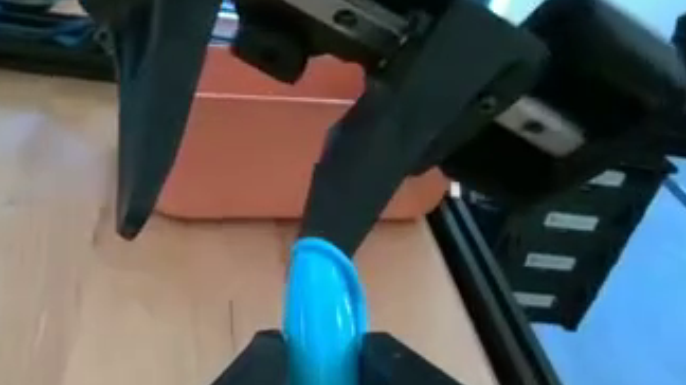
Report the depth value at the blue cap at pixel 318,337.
10.0cm
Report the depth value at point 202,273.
32.6cm
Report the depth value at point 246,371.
8.7cm
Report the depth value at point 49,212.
33.9cm
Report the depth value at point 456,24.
15.7cm
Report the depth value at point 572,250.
60.3cm
